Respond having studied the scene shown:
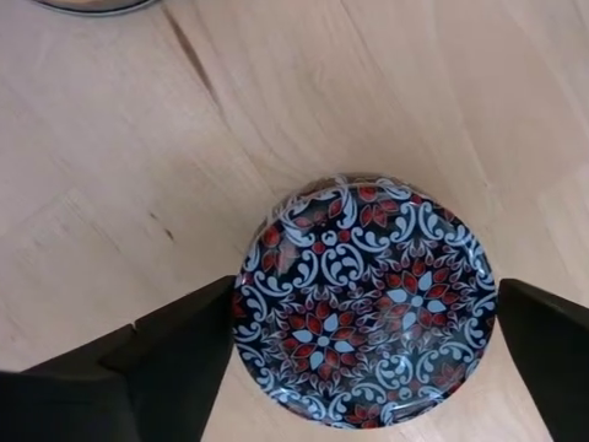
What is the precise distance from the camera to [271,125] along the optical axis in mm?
121

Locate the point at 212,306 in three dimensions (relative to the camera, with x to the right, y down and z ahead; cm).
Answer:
(-1.8, 1.9, 8.9)

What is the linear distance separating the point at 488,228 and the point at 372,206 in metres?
0.063

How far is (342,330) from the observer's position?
0.090 metres

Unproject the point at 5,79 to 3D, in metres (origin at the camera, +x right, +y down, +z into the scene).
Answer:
(-0.082, -0.040, 0.120)

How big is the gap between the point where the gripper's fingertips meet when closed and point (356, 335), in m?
0.020

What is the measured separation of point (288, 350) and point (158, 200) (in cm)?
6.5

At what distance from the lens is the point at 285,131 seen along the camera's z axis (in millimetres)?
121

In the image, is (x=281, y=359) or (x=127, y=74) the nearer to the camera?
(x=281, y=359)

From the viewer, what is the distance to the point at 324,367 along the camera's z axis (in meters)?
0.092

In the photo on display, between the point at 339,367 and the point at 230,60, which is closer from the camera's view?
the point at 339,367

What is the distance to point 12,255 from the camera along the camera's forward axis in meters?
0.133

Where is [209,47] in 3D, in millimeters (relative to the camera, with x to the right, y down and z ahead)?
(-24, -50, 116)

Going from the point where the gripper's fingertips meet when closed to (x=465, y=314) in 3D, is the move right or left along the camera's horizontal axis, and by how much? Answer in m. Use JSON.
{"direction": "right", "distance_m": 0.019}

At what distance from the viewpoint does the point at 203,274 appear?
5.21 inches

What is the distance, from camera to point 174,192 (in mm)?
126

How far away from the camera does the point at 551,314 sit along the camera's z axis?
7.8 cm

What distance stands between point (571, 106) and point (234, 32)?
0.344 ft

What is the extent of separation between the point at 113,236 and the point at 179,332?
6.8 cm

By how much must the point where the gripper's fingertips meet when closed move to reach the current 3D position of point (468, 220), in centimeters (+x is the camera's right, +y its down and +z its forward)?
(3.7, -2.0, 1.8)

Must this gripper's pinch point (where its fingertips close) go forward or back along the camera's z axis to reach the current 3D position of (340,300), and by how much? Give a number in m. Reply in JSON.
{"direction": "back", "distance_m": 0.019}

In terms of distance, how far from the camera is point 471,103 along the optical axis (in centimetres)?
11.7

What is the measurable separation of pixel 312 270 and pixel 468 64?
8.0 centimetres

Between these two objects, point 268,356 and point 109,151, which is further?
point 109,151

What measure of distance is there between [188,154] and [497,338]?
122 millimetres
